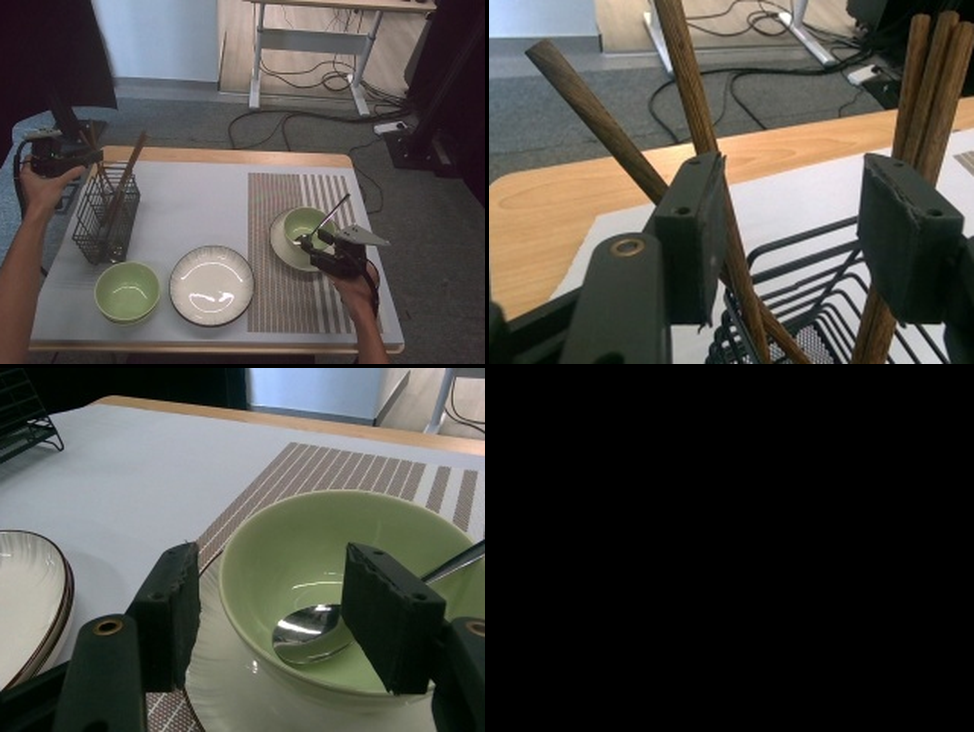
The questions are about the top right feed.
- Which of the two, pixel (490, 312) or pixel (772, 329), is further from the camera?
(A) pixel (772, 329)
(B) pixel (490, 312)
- A
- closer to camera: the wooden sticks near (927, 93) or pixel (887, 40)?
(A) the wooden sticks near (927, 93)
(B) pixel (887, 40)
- A
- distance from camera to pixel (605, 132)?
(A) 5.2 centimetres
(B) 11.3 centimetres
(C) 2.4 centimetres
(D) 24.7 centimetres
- B
